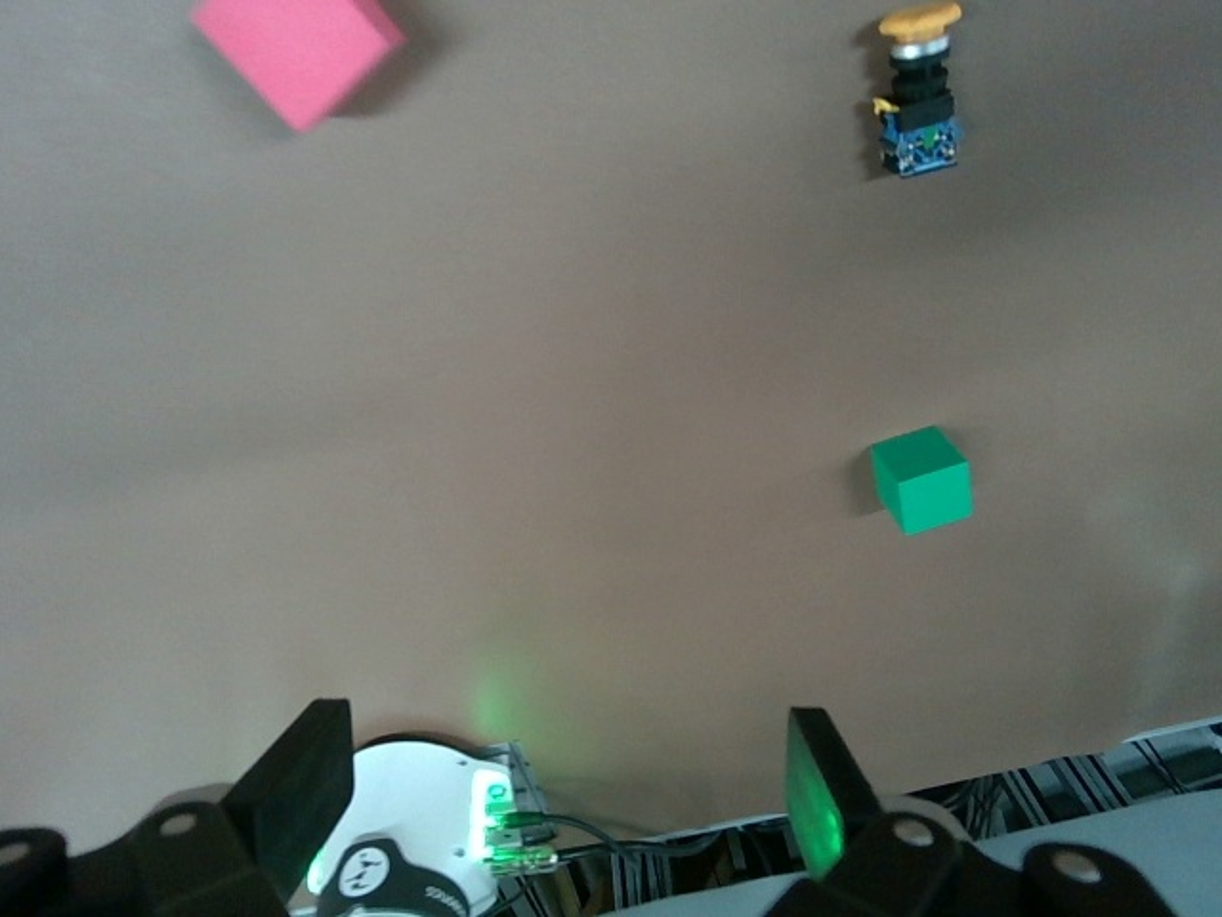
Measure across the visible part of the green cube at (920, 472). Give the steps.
True size ≈ 6.8 cm
Endpoints: (909, 434), (937, 526)
Size in pixels = √((937 − 909)² + (526 − 434)²) = 96 px
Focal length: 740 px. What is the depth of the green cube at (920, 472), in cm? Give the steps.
Distance = focal length × true size ÷ size in pixels = 740 × 6.8 ÷ 96 = 52.4 cm
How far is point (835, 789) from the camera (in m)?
0.118
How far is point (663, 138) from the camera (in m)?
0.417
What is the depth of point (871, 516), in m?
0.576
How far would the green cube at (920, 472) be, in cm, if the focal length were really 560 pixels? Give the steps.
Distance = focal length × true size ÷ size in pixels = 560 × 6.8 ÷ 96 = 39.7 cm
